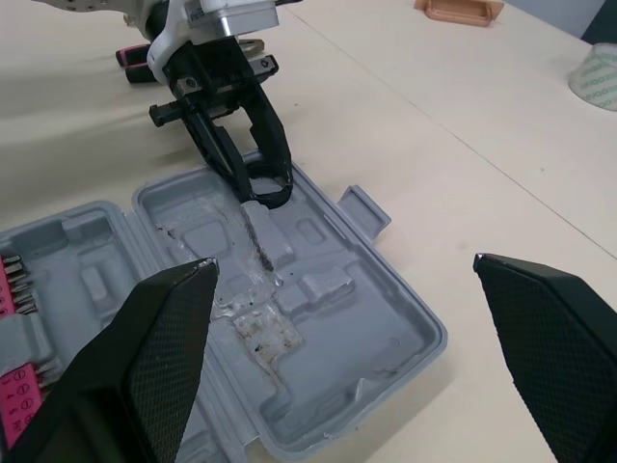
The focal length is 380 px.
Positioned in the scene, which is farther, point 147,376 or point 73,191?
point 73,191

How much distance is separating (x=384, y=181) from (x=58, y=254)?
247 millimetres

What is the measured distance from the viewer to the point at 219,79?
26.3cm

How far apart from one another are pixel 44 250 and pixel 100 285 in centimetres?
5.0

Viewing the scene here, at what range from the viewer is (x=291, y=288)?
0.778ft

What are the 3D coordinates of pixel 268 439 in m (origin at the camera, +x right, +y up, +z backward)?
(-0.019, -0.095, -0.175)

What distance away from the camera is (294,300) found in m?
0.23

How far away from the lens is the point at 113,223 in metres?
0.24

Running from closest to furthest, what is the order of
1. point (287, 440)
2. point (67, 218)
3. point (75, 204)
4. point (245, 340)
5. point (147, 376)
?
point (147, 376), point (287, 440), point (245, 340), point (67, 218), point (75, 204)

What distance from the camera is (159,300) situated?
71 millimetres

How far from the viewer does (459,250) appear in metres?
0.29

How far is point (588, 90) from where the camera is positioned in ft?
1.55

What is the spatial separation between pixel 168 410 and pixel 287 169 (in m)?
0.24

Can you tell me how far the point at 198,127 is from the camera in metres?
0.27

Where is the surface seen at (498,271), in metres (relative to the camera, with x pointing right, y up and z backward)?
(0.046, -0.009, -0.092)

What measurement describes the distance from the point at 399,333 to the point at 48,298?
20.4cm

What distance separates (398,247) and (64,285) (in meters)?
0.22

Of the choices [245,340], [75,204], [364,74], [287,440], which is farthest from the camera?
[364,74]

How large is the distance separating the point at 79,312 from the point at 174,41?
0.579ft

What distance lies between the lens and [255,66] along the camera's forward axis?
0.917 ft

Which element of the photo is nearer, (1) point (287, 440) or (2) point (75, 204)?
(1) point (287, 440)

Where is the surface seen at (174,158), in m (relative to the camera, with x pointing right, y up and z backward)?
(-0.110, 0.061, -0.310)

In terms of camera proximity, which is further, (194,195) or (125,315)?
(194,195)
